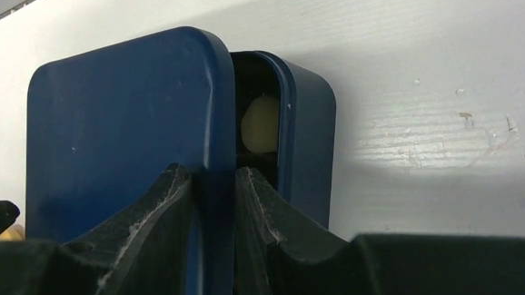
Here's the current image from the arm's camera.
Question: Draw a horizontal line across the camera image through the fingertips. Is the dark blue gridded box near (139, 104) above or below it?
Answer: above

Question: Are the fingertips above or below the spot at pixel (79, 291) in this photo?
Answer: above

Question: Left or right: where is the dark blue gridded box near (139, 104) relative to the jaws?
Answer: left

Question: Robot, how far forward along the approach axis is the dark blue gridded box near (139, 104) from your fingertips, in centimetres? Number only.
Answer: 3.6

